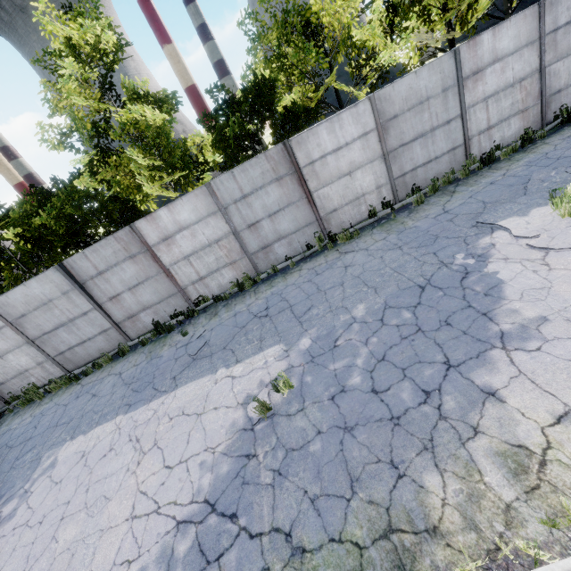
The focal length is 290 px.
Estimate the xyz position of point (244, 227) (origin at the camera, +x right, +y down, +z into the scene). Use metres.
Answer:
(-1.47, -2.04, 10.14)

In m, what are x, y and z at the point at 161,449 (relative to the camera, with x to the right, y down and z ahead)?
(-2.61, 3.43, 5.99)

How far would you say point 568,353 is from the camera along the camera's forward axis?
402 cm

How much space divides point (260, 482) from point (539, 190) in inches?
370

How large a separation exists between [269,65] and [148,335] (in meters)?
12.8

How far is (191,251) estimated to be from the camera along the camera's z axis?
10258 millimetres

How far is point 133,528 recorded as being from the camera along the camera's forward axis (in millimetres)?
4809

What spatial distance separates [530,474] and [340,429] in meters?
2.34

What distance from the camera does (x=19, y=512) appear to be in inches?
250

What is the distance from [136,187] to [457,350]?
40.6ft

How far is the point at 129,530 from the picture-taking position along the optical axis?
4812mm

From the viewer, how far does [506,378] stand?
4113 millimetres

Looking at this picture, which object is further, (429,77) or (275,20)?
(275,20)

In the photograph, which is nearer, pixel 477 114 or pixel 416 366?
pixel 416 366

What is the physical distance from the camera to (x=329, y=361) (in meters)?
5.87

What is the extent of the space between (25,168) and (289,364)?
10508cm

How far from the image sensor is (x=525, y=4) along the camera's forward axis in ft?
209

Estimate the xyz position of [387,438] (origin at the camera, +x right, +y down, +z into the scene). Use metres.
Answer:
(1.49, 2.24, 4.17)

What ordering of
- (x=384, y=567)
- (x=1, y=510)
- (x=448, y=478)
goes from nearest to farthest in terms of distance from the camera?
(x=384, y=567)
(x=448, y=478)
(x=1, y=510)

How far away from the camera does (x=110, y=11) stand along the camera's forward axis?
60.4 meters

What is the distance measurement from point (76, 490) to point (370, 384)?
6.63 meters

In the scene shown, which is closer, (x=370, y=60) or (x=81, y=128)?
(x=81, y=128)

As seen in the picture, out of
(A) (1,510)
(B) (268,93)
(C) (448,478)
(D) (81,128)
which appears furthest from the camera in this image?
(B) (268,93)
